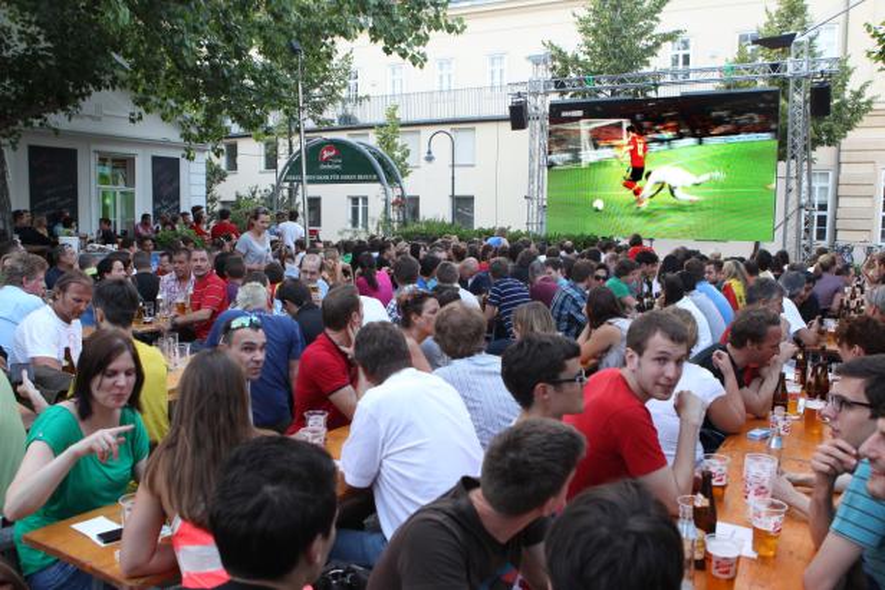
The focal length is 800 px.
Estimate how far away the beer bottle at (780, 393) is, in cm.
549.2
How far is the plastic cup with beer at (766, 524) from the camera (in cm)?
316.8
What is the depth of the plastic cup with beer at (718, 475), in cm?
374.8
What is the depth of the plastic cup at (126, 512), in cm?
309.6
